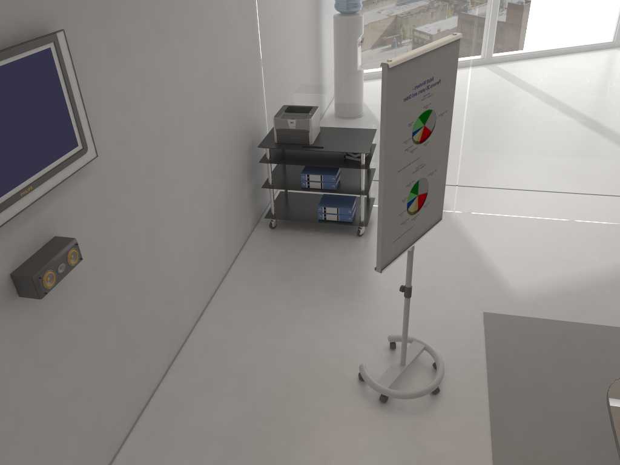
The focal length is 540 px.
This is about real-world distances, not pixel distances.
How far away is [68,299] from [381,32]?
3.37m

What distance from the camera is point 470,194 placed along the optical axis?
518 cm

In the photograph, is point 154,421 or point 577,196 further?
point 577,196

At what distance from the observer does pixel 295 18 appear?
15.4ft

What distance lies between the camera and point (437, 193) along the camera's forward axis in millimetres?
3014

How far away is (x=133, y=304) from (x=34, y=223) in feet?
3.20

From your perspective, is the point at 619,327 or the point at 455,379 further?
the point at 619,327

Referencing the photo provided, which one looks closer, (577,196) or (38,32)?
(38,32)

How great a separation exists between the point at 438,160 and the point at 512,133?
2.25 m

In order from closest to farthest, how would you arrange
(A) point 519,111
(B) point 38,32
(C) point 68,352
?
(B) point 38,32
(C) point 68,352
(A) point 519,111

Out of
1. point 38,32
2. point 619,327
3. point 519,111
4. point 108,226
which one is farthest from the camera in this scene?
point 519,111

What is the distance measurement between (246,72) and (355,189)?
1.40m

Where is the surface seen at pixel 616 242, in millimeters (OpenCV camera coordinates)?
(2708, 88, 4741)

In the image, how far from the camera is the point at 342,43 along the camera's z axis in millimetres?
4717

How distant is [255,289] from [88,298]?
70.7 inches

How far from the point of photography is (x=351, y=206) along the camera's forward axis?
4.92m

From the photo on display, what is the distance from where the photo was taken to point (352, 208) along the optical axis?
4878mm

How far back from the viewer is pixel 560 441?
305cm

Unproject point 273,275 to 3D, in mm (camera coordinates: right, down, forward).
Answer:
(-304, 365, 4526)

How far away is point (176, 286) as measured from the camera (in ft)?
12.1

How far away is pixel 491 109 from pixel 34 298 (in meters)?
3.94

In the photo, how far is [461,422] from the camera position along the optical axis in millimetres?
3191

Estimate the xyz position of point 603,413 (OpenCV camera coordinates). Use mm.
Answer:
(1749, 1077, 3201)
